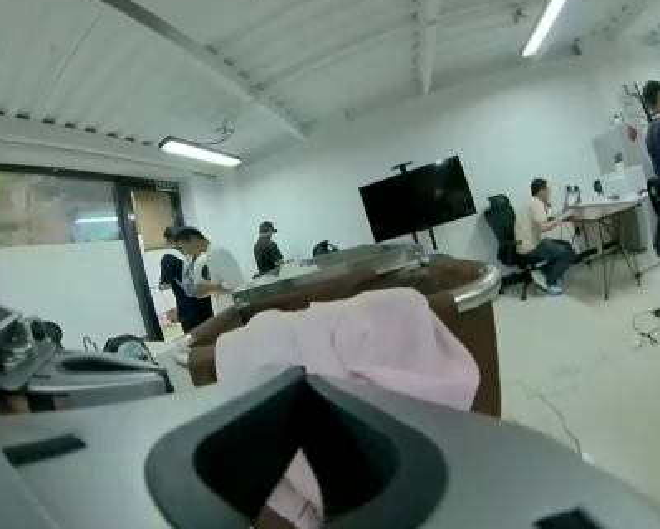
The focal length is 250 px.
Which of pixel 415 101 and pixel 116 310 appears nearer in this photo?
pixel 116 310

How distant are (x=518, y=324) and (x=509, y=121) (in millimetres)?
2517

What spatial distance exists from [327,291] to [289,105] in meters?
3.021

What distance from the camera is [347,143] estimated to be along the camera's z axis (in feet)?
10.751

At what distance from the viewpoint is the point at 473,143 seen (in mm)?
2824

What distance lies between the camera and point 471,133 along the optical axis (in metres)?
2.802

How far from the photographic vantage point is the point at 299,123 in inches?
126.40

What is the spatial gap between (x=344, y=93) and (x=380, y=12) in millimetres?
1262

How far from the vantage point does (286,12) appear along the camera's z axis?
133.3cm

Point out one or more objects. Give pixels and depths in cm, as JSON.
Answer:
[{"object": "garment", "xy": [354, 339], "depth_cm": 21.8}]

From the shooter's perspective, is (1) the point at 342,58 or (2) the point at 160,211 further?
(2) the point at 160,211

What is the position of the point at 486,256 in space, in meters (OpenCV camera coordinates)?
(2.032, -0.071, 3.018)

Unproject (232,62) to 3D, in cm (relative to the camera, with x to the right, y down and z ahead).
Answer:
(-83.3, -179.8, 169.7)

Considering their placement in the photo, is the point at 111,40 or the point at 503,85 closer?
the point at 111,40

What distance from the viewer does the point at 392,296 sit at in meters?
0.243

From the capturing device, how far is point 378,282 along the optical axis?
20.17 inches

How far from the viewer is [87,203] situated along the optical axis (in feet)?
6.863

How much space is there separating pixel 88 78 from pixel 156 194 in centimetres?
195.5
